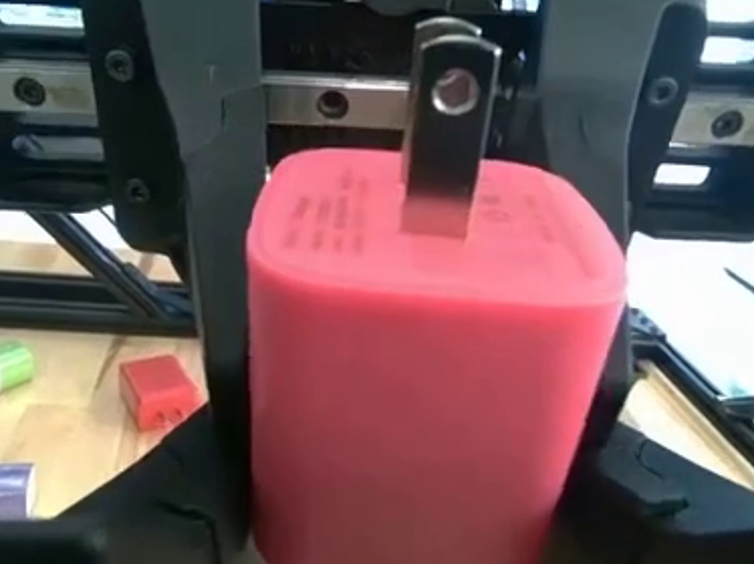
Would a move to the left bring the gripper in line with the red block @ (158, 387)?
Yes

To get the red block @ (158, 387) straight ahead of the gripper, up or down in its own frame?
Down

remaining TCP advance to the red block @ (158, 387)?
About 330 millimetres

